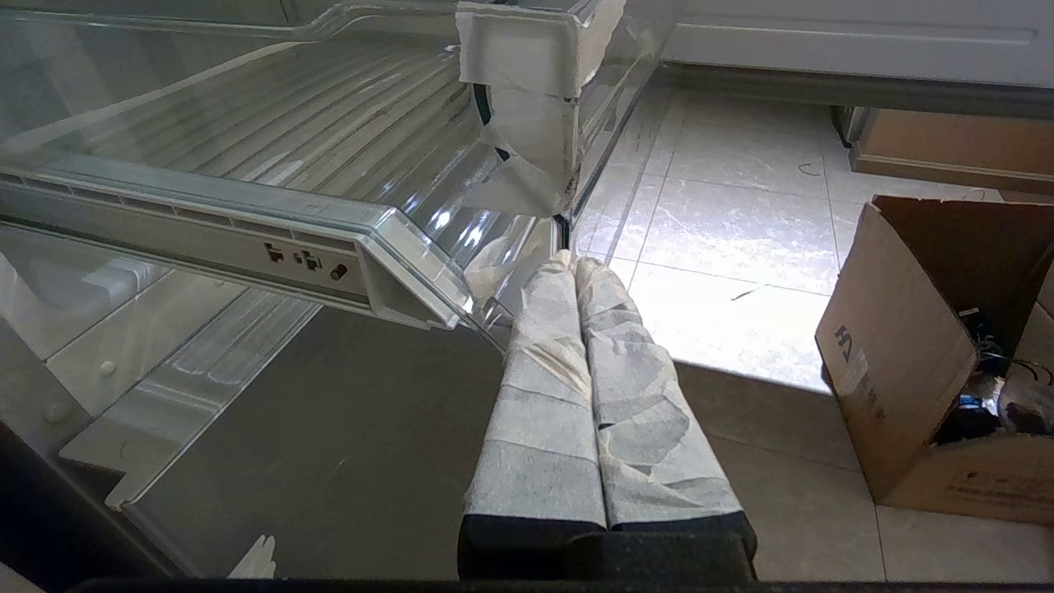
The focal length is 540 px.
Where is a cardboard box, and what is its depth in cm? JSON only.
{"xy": [945, 256], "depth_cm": 108.1}
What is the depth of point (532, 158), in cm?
15.3
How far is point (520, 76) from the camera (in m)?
0.139
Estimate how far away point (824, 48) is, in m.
0.480
